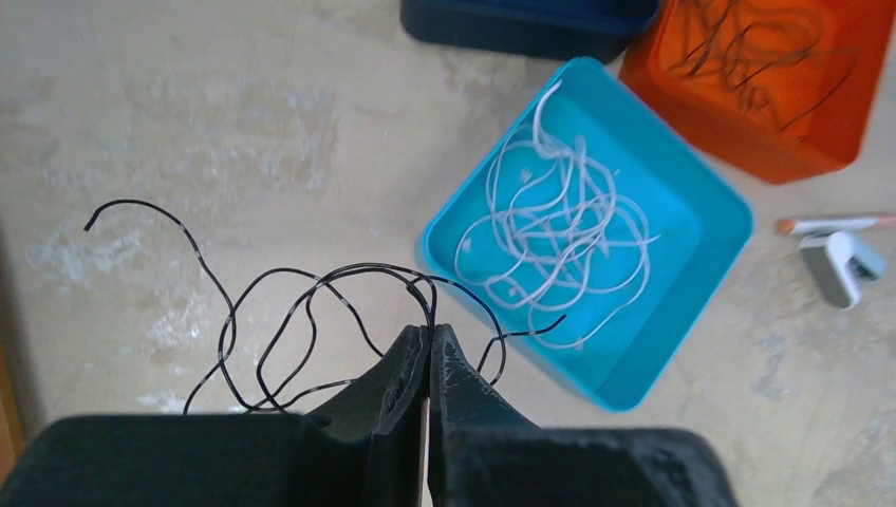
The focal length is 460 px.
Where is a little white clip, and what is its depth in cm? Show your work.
Pixel: (841, 259)
Edges: (806, 237), (858, 281)
Span in the image = sqrt((858 - 806)^2 + (281 - 237)^2) = 68 px
Actual span: about 5.4 cm
Depth = focal length * actual span / span in the image = 460 * 5.4 / 68 = 36.5 cm
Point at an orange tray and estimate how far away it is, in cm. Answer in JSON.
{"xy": [791, 89], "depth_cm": 40.5}
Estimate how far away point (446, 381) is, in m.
0.094
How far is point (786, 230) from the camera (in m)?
0.392
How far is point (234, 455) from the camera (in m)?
0.031
